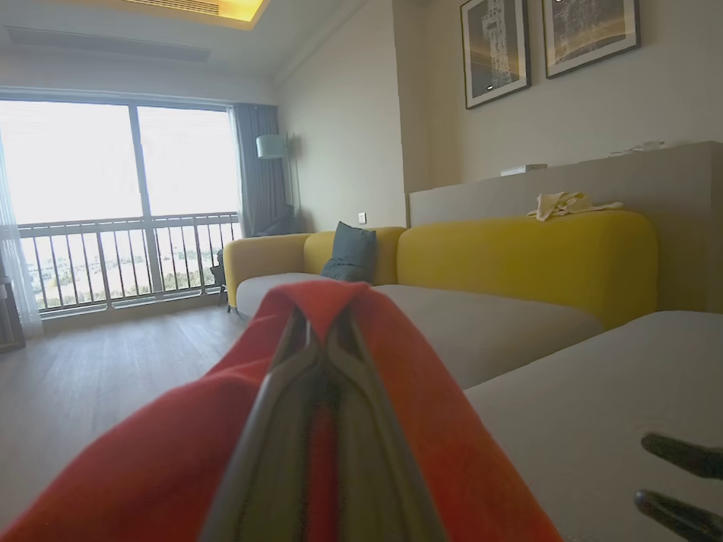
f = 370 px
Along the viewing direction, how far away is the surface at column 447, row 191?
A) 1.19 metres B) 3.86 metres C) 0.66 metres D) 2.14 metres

D)

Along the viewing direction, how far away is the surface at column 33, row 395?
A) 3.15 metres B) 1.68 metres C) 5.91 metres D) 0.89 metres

B)

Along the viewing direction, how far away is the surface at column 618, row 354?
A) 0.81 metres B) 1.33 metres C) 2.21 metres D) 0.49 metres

A)

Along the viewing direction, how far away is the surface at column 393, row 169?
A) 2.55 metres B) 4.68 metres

A)

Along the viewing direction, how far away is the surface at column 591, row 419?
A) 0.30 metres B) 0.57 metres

B)

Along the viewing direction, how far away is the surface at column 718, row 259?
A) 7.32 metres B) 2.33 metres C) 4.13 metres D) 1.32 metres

D)

